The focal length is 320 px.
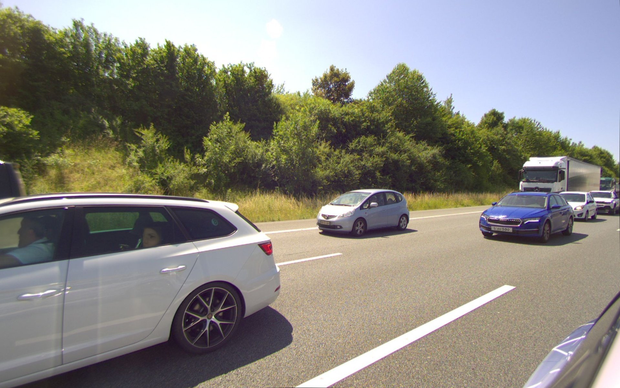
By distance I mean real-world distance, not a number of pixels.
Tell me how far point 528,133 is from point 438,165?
44.8 m

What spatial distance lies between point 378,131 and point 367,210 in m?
21.0

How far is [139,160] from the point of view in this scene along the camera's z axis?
18693 millimetres

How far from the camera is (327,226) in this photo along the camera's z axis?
10.6 m

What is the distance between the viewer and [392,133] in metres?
29.2

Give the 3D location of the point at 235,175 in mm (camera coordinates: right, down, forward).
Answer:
(-4600, -927, 20935)

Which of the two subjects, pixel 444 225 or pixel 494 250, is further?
pixel 444 225

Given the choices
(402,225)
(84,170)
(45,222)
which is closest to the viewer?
(45,222)

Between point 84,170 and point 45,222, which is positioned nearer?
point 45,222

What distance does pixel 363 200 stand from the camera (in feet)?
34.6

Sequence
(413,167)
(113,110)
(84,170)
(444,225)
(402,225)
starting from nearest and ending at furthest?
(402,225) → (444,225) → (84,170) → (113,110) → (413,167)

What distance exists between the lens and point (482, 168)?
122 ft

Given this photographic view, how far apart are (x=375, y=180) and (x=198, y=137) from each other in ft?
44.8

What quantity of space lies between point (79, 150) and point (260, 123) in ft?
40.3

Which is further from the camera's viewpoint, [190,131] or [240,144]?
[190,131]

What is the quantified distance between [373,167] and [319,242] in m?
17.4

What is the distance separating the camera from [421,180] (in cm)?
2927

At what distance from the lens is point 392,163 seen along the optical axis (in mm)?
27339

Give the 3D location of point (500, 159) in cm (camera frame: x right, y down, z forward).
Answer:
(2953, -453, 4875)

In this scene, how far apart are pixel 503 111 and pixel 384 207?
57.1 meters

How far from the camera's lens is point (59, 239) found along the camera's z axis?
2.51 metres

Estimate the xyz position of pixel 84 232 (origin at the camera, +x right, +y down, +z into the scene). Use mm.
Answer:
(-1697, 315, 2452)

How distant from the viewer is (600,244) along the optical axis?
9022mm
